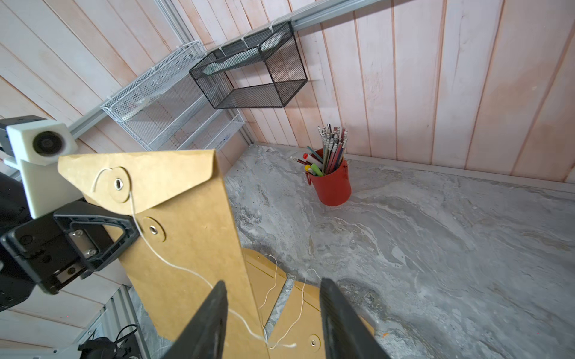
Check whether the red pencil cup at x=332, y=186 sits less than 9 inches away from the jaw tips.
[a] No [b] Yes
a
